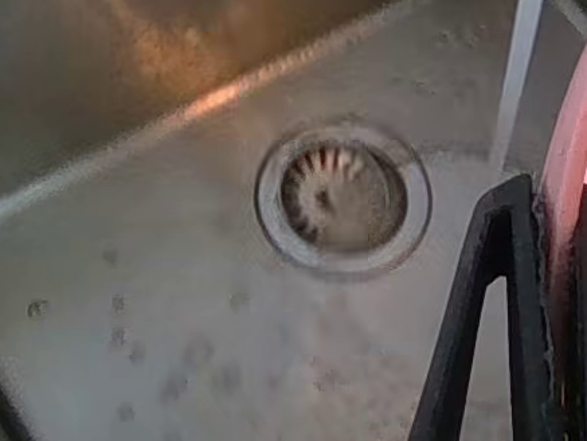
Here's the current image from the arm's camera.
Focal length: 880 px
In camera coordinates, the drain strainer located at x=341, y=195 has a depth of 59.9 centimeters.
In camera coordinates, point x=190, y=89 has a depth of 60.9 centimeters.
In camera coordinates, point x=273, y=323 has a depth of 56.2 centimeters.
